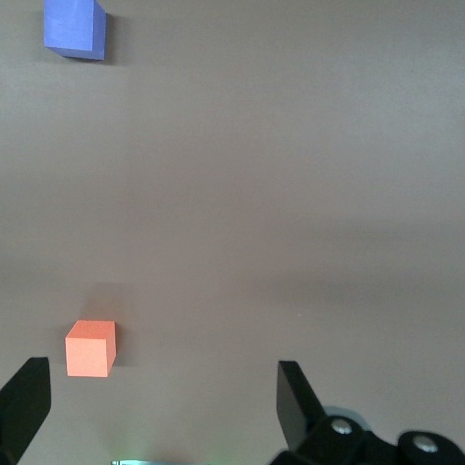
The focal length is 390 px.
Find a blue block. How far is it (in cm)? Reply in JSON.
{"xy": [73, 17], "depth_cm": 45.8}
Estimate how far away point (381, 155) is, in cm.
55.2
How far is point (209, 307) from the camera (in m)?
0.61
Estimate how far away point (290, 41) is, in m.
0.52
